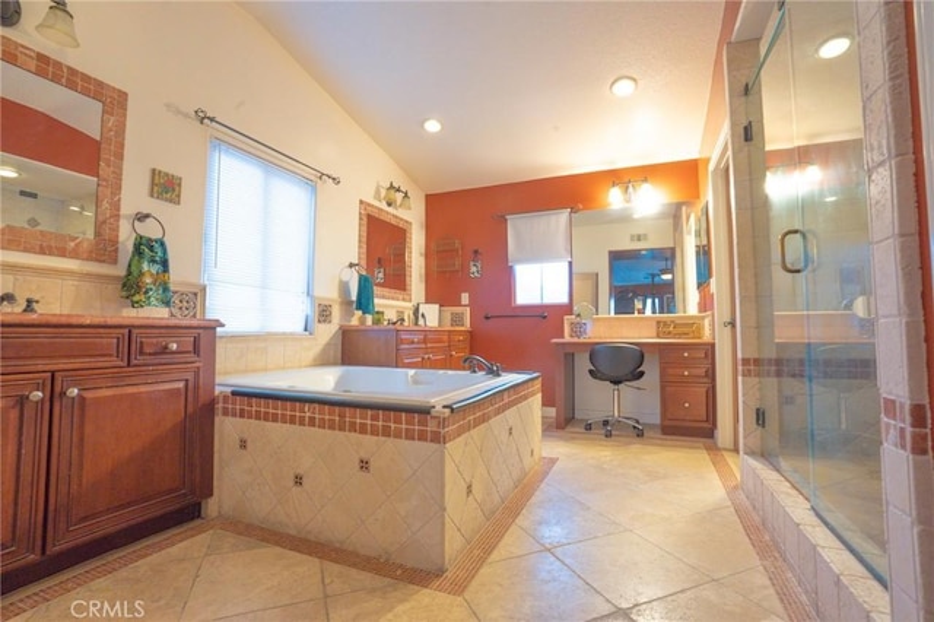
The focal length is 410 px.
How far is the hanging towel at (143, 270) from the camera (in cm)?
194.6
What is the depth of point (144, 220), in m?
2.040
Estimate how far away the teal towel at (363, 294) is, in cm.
345.9
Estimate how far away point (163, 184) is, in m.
2.168
